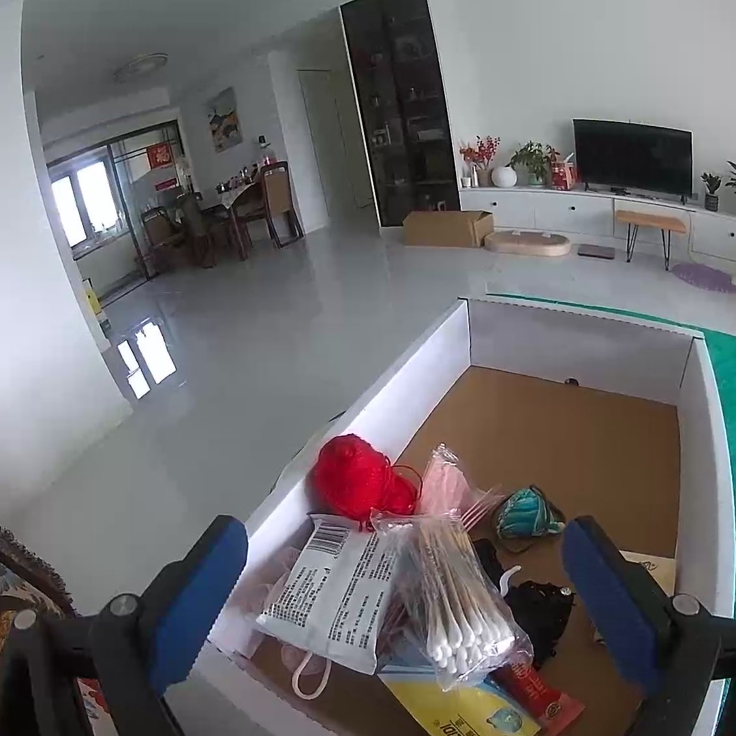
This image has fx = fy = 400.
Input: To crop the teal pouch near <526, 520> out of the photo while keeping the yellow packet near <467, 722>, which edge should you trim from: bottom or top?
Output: top
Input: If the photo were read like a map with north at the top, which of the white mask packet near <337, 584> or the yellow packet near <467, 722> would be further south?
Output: the yellow packet
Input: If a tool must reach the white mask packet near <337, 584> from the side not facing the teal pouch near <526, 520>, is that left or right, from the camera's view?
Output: left
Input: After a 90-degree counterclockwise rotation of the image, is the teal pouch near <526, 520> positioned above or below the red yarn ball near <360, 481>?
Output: above
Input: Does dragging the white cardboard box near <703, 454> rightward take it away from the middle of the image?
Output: yes
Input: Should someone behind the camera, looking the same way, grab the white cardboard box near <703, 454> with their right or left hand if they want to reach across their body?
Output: left
